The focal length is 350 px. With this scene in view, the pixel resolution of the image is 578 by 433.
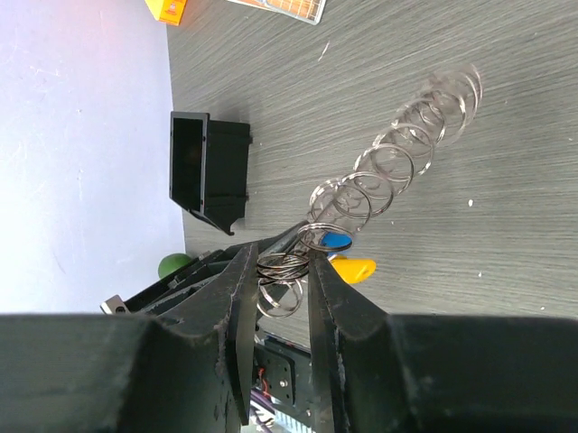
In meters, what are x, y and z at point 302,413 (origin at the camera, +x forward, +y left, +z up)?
(0.493, -0.016, -0.277)

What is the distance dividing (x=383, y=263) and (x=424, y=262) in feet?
0.154

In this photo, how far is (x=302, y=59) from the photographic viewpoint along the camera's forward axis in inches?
17.16

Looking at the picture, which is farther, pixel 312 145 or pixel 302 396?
pixel 302 396

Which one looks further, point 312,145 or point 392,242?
point 312,145

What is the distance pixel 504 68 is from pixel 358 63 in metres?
0.147

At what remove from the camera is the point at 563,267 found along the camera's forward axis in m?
0.256

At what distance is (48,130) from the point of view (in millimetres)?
649

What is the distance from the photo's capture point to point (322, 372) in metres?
0.086

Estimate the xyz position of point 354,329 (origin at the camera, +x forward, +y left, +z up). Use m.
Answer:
(0.069, -0.012, -0.022)

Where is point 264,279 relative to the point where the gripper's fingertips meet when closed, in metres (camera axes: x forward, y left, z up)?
(0.053, 0.012, -0.018)

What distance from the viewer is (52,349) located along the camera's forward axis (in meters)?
0.032

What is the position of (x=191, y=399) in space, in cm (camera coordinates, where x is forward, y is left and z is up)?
(5.7, 1.6, -3.0)

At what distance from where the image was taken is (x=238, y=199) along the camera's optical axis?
1.773 ft

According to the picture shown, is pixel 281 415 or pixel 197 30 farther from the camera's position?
pixel 197 30

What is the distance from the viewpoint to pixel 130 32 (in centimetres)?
74.6

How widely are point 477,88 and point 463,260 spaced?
14.5 cm

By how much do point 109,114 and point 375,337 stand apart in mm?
807

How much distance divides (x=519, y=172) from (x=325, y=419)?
0.265 meters

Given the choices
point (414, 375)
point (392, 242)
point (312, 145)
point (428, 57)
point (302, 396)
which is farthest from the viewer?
point (302, 396)

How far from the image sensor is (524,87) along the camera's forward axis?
264 millimetres

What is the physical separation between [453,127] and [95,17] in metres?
0.739

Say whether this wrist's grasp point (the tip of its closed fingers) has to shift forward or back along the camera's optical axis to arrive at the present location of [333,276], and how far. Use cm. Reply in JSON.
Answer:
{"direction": "back", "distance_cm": 3.9}

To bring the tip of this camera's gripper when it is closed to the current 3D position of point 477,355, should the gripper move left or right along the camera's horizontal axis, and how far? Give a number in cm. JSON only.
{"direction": "right", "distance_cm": 2.0}

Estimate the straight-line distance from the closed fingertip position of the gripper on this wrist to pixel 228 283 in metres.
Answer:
0.049

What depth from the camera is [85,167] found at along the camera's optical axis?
687mm

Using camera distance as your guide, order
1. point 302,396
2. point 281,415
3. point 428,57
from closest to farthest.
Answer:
point 428,57
point 302,396
point 281,415
